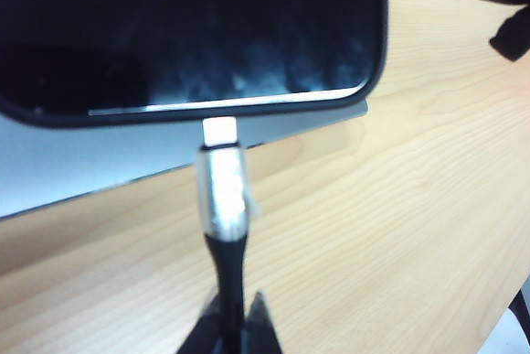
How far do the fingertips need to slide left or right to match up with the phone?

1.7 centimeters left.

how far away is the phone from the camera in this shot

6.6 centimeters.

